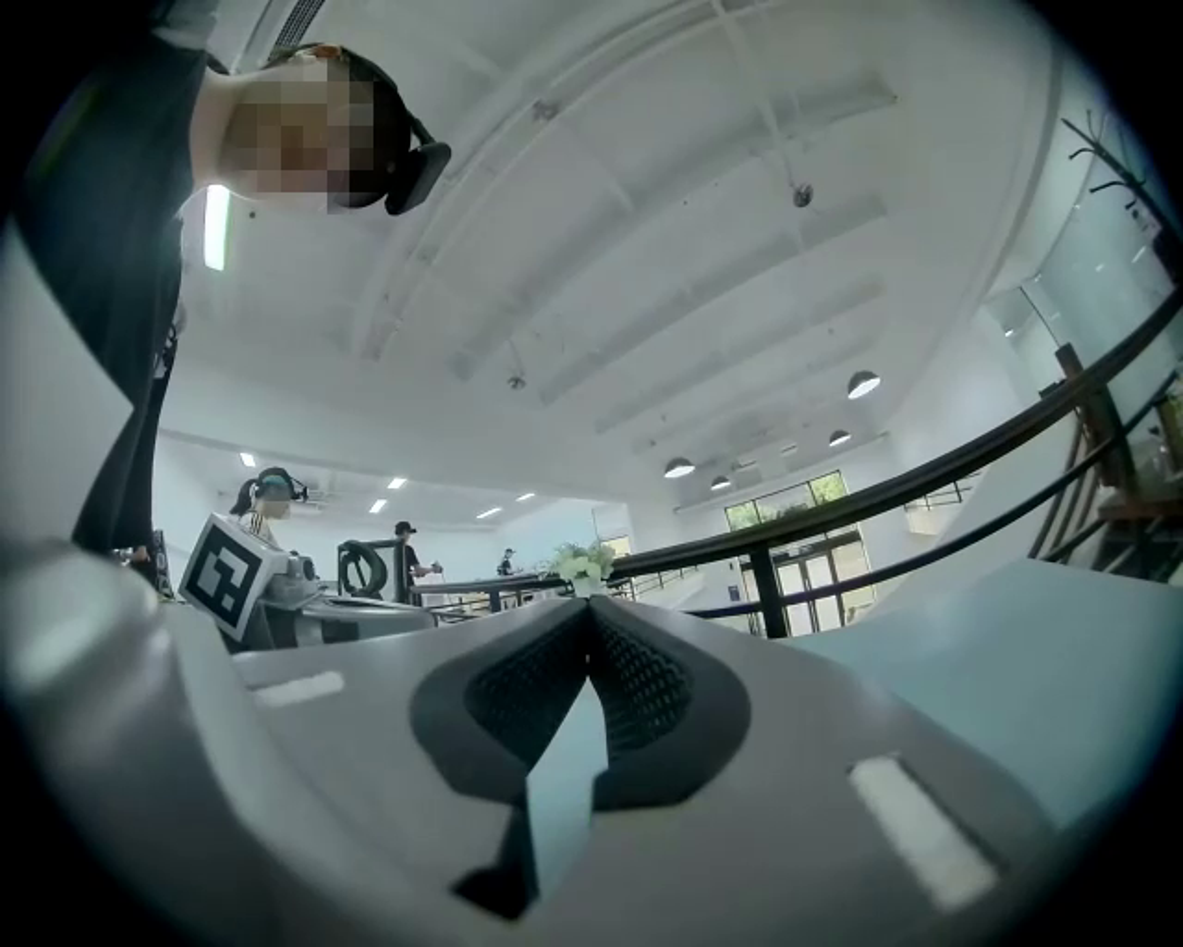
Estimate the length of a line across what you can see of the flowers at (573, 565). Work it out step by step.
True size ≈ 15.1 cm
Edge pixels: (551, 561), (609, 573)
Size in pixels = √((609 - 551)² + (573 - 561)²) = 59 px
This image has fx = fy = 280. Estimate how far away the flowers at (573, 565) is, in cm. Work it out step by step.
Depth = focal length × true size / size in pixels = 280 × 15.1 / 59 = 71.7 cm
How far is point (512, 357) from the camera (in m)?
3.238
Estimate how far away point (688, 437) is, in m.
5.488
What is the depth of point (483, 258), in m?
2.043
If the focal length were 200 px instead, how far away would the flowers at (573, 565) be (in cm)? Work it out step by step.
Depth = focal length × true size / size in pixels = 200 × 15.1 / 59 = 51.2 cm
